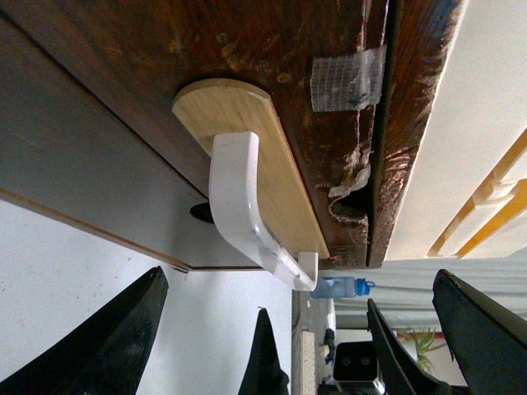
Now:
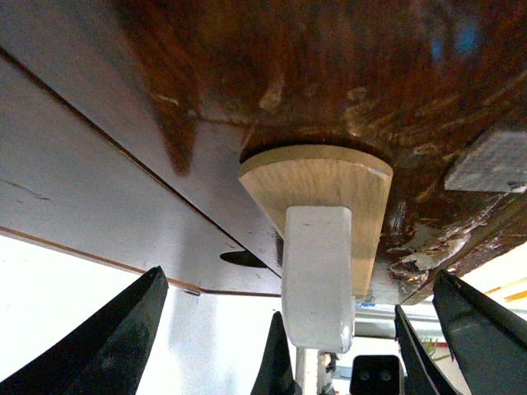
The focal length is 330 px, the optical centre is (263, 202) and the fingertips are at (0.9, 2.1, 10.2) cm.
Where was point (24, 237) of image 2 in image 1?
[24, 202]
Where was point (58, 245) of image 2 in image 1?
[56, 212]
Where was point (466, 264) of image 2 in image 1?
[385, 200]
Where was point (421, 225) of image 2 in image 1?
[323, 153]
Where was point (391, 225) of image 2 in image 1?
[301, 156]
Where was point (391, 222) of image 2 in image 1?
[299, 152]
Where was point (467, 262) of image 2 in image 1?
[384, 198]
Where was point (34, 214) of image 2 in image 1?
[32, 171]
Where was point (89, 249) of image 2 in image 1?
[81, 216]
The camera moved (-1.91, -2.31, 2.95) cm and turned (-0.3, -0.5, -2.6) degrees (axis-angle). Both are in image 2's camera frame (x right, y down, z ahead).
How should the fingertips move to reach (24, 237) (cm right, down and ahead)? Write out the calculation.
In image 1: (24, 202)
Lens distortion: small
Corrected for the turn = (24, 202) rotated by (0.3, 0.5, 2.6) degrees = (29, 190)
Parallax in y = 190 - 237 = -47 px
Pixels from centre = 190 - 202 = -12 px
Depth = (focal length * move down - pixels from centre * move ahead) / parallax = (330 * (-2.31) - (-12) * 2.95) / (-47) = (-762.3 - (-35.4)) / (-47) = -726.9 / (-47) = 15.5 cm
Right of the camera ~ -11.4 cm
Down from the camera ~ 1.7 cm
Offset = (right, down, depth) - fingertips = (-11.4, 1.7, 15.5) - (0.9, 2.1, 10.2) = (-12.3, -0.4, 5.3) cm
Is that point where the fingertips would close? no
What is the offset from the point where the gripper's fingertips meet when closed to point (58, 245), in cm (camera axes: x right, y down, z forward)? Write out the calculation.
In image 1: (56, 212)
Lens distortion: small
Corrected for the turn = (56, 212) rotated by (0.3, 0.5, 2.6) degrees = (60, 201)
Parallax in y = 201 - 245 = -44 px
Pixels from centre = 201 - 202 = -1 px
Depth = (focal length * move down - pixels from centre * move ahead) / parallax = (330 * (-2.31) - (-1) * 2.95) / (-44) = (-762.3 - (-2.95)) / (-44) = -759.35 / (-44) = 17.3 cm
Right of the camera = (x - centre x) * depth / focal length = (58 - 263) * 17.3 / 330 = -10.7 cm
Down from the camera = (y - centre y) * depth / focal length = (245 - 202) * 17.3 / 330 = 2.3 cm
Offset = (right, down, depth) - fingertips = (-10.7, 2.3, 17.3) - (0.9, 2.1, 10.2) = (-11.6, 0.2, 7.1) cm
Is that point where the fingertips would close? no
